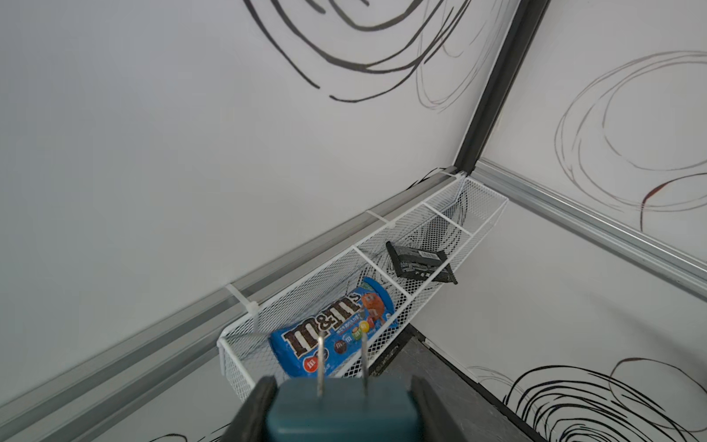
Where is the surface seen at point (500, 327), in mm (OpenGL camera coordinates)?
(309, -212, -637)

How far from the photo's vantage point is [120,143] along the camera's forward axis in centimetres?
14.1

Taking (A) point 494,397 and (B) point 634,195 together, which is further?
(A) point 494,397

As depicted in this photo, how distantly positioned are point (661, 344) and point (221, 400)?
640mm

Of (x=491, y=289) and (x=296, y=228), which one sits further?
(x=491, y=289)

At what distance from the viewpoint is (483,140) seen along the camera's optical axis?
508 millimetres

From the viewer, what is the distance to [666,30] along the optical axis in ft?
1.184

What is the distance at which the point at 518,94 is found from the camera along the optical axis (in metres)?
0.477

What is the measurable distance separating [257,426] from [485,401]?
0.720 metres

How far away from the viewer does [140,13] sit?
123 millimetres

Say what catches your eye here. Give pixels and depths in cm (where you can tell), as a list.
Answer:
- white wire shelf (428,208)
- teal plug (339,433): 7.2 cm

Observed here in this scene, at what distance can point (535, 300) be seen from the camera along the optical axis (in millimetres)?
576

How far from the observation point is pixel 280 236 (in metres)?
0.269

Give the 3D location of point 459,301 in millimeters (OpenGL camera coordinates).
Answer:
(239, -172, -683)

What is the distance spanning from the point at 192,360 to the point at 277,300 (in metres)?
0.072

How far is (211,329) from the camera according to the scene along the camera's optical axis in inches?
8.49

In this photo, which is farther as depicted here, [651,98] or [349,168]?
[651,98]

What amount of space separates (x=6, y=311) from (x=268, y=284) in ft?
0.495
